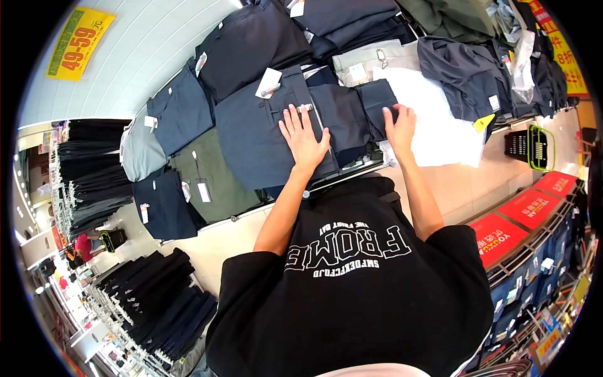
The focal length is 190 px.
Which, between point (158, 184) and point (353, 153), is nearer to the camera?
point (353, 153)

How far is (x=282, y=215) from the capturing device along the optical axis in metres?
0.422

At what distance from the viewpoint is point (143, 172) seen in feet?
2.100

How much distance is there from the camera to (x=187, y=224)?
692mm

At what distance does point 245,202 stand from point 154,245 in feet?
7.523

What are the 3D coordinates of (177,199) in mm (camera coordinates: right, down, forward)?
(-519, 37, 632)

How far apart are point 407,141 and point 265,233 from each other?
404mm

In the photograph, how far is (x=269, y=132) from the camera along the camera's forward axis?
1.604 feet

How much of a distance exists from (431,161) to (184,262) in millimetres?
2225

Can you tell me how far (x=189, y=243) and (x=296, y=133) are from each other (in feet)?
6.172

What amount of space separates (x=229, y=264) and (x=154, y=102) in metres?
0.758

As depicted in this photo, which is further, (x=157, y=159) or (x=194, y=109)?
(x=157, y=159)

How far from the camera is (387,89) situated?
47.3 centimetres

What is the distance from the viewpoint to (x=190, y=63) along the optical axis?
50.2 centimetres

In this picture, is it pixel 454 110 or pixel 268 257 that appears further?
pixel 454 110

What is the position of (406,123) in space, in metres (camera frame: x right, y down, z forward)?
(0.247, -0.167, 0.425)

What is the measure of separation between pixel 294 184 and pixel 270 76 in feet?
1.012

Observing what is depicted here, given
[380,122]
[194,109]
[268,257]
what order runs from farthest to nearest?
[194,109]
[380,122]
[268,257]

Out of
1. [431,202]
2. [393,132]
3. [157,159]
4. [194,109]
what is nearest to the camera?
[431,202]

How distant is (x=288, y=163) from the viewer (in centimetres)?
50.5

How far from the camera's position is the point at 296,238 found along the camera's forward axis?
37.8 cm

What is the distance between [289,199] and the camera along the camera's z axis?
1.431 feet

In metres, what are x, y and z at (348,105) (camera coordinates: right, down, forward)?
(0.108, -0.230, 0.490)
